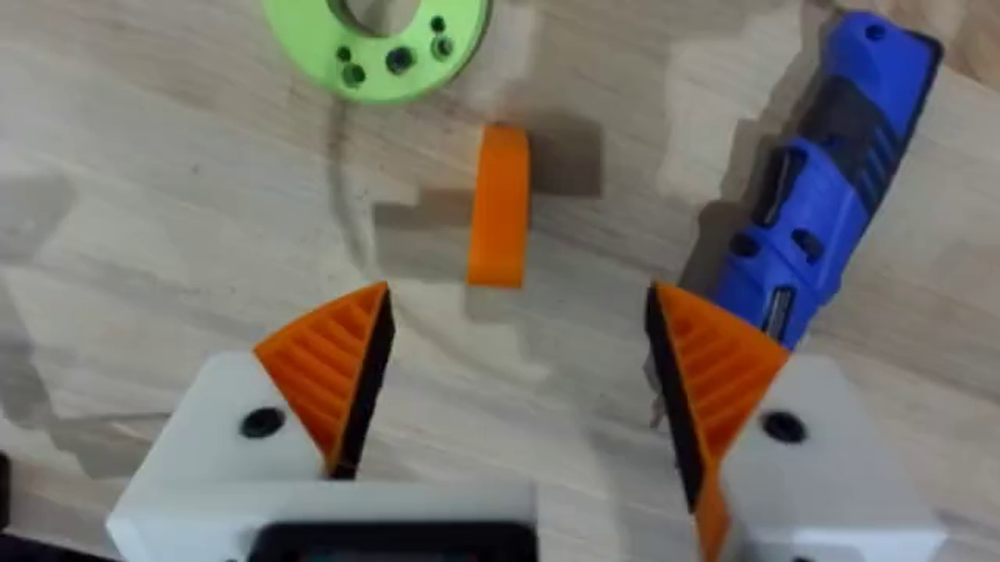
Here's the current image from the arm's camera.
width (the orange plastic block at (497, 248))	0.7in
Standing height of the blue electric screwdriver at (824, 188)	1.7in
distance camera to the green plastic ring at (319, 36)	8.9in
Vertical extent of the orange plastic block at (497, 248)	3.5in
